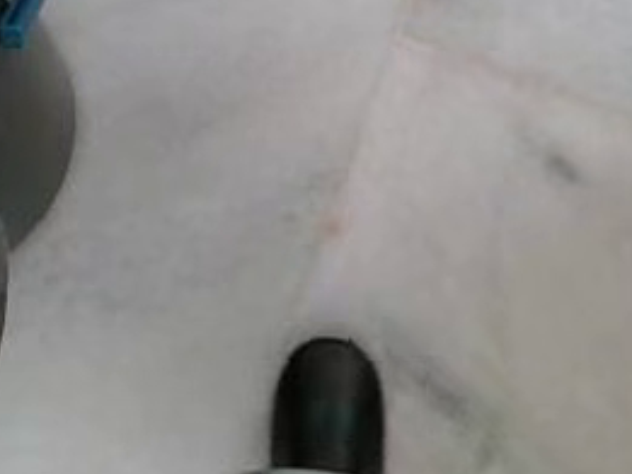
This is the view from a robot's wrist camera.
**Question:** Distance of the spot at (139,223) from the lens?
[a] 66.3 centimeters
[b] 13.8 centimeters
[c] 30.3 centimeters
[d] 6.3 centimeters
**Answer:** [a] 66.3 centimeters

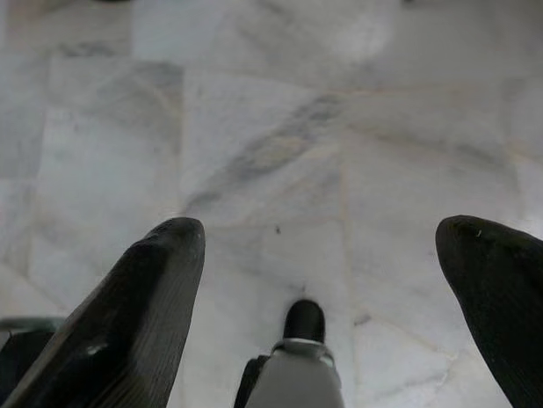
**Question:** Distance of the spot at (352,98) from the lens?
[a] 118.8 centimeters
[b] 68.6 centimeters
[c] 205.6 centimeters
**Answer:** [b] 68.6 centimeters

